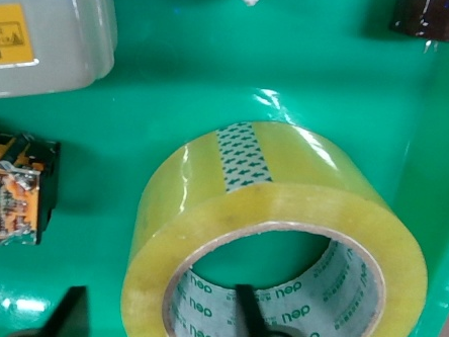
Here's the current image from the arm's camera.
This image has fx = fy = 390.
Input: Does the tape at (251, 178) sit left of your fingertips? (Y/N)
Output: N.
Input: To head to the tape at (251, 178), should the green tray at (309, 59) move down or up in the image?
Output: down
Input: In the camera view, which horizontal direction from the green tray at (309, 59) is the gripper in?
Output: left
